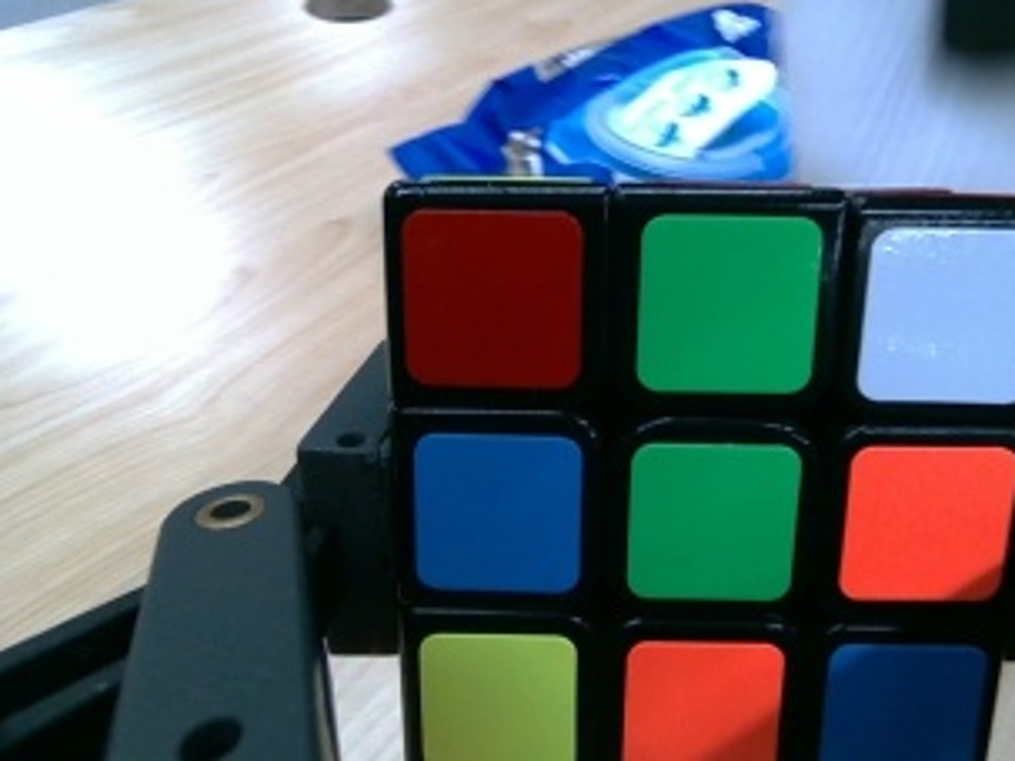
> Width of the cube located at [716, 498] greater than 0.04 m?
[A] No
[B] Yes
[A]
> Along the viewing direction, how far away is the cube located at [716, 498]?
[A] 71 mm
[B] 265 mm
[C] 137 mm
[A]
